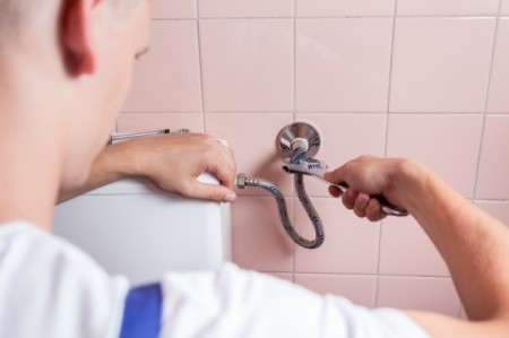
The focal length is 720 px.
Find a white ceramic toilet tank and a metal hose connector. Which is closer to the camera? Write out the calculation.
White ceramic toilet tank: pixel (147, 228), depth ≈ 102.7 cm
Metal hose connector: pixel (285, 210), depth ≈ 115.1 cm
Depths: 102.7 < 115.1
Closer: white ceramic toilet tank
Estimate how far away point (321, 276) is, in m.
1.24
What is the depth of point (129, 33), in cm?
73.2
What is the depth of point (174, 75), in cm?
112.1
